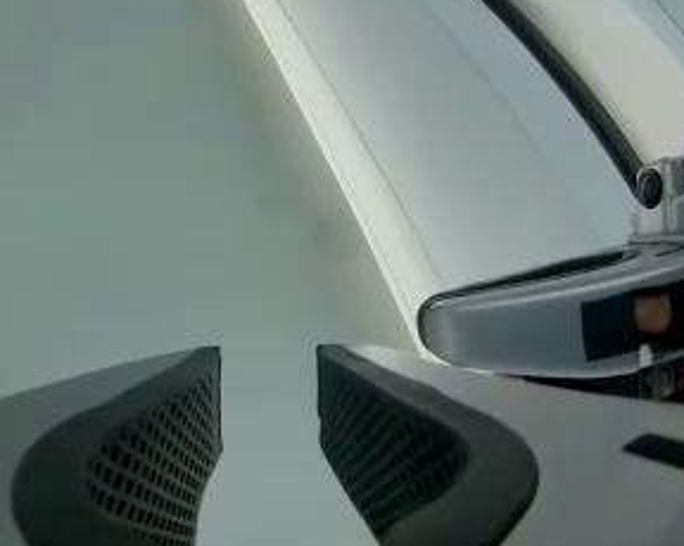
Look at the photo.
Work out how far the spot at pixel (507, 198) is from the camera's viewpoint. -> The depth at the spot at pixel (507, 198) is 0.27 m.
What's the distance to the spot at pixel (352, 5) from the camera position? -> The depth of the spot at pixel (352, 5) is 0.30 m.
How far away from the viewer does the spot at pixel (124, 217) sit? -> The camera sees the spot at pixel (124, 217) at a depth of 0.28 m.
